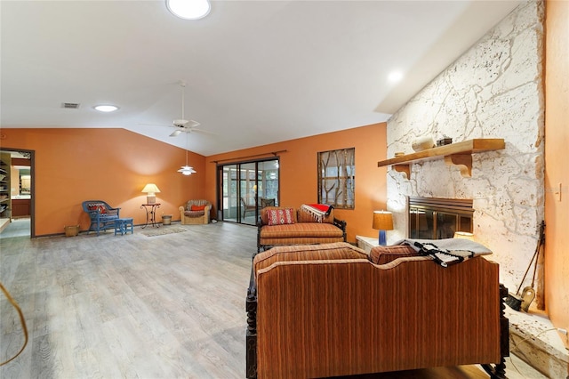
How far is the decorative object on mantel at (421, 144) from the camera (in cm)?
280.1
